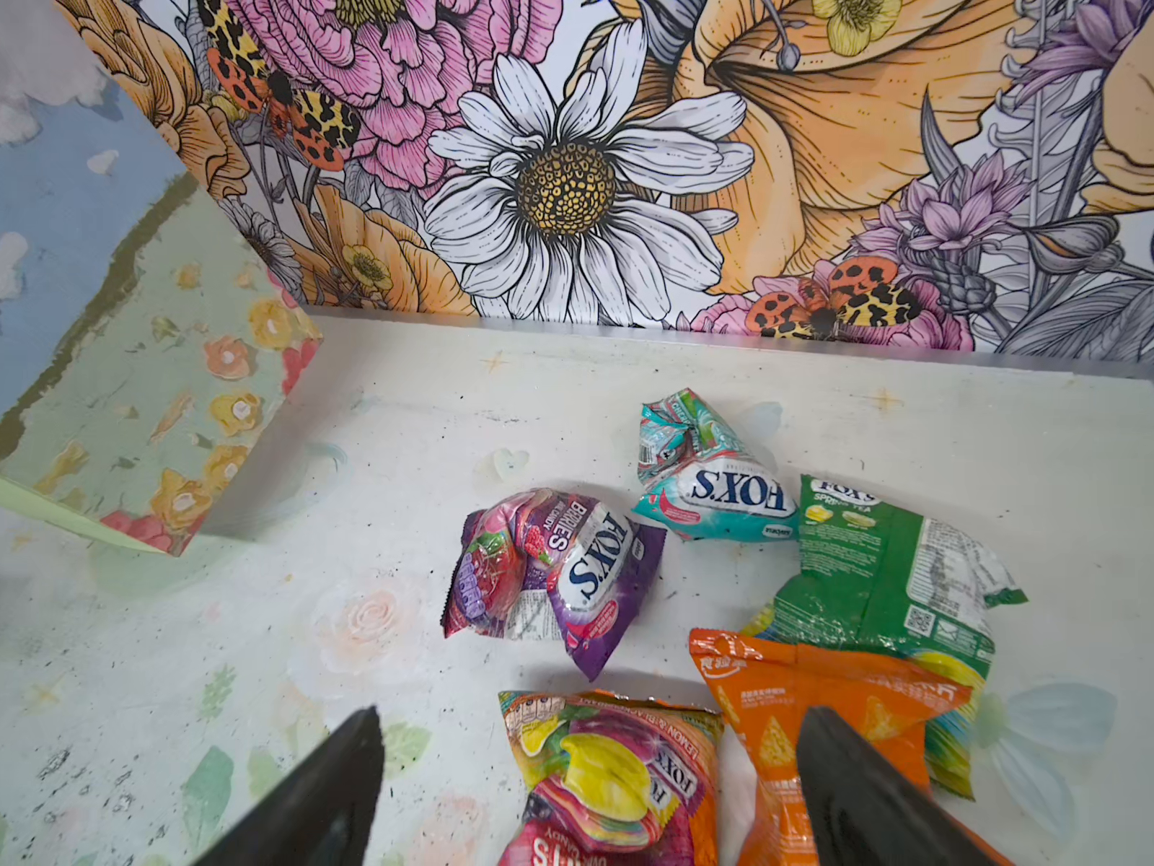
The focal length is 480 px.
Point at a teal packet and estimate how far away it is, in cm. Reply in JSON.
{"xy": [712, 494], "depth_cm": 31.0}
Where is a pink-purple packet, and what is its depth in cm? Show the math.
Location: (558, 561)
Opposite edges: (461, 549), (640, 603)
Apparent span = √((640 - 461)² + (603 - 549)²) = 187 px
True span ≈ 11.9 cm
Distance from the camera = focal length × true span / apparent span = 480 × 11.9 / 187 = 30.5 cm
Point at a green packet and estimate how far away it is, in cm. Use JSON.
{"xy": [895, 587], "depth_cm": 26.3}
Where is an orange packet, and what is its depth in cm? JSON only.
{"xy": [770, 680], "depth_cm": 23.9}
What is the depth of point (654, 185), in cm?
43.3
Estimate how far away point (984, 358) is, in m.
0.447
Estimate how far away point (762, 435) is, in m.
0.415
